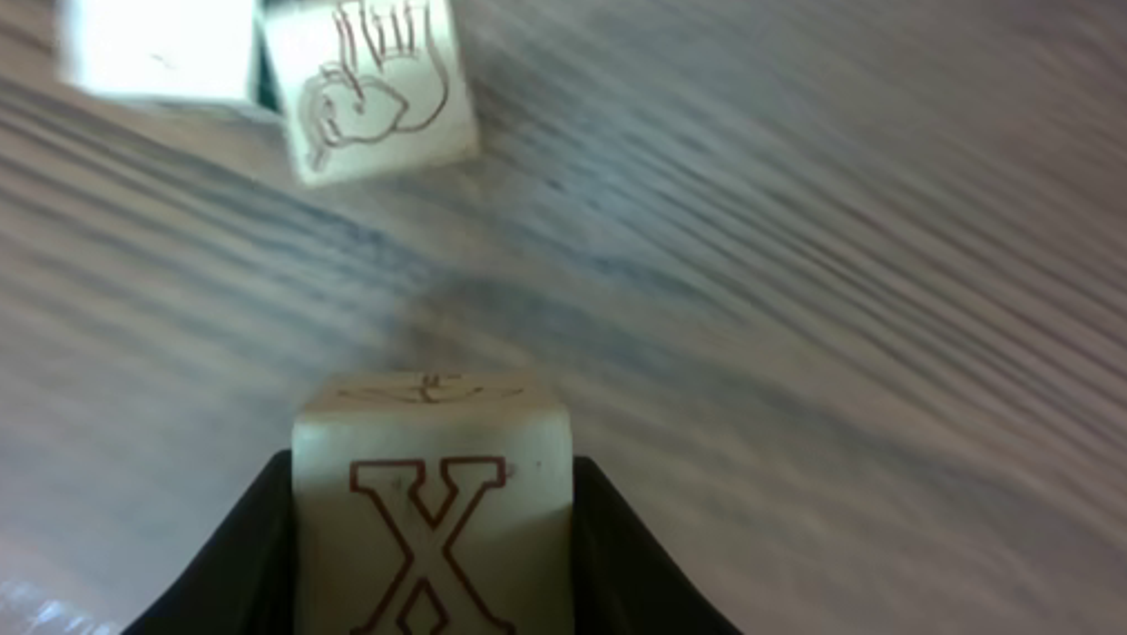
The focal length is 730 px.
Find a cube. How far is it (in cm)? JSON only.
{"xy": [433, 469], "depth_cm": 8.2}
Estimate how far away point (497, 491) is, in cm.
8.2
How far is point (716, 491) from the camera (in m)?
0.15
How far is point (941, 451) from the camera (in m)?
0.15
